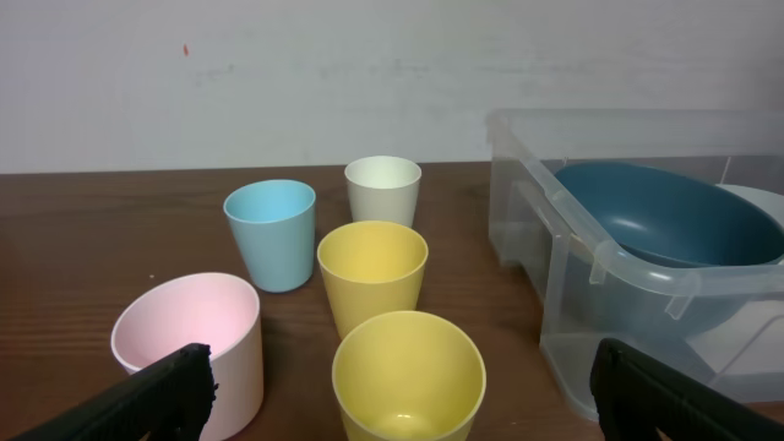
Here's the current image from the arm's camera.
- If this photo were flipped left-to-right, would the yellow cup at (371,252) appear to the right or left of the pink cup at (200,308)?
- Left.
- To tow the pink cup at (200,308) toward the nearer side edge of the picture, do you pull it right?
- No.
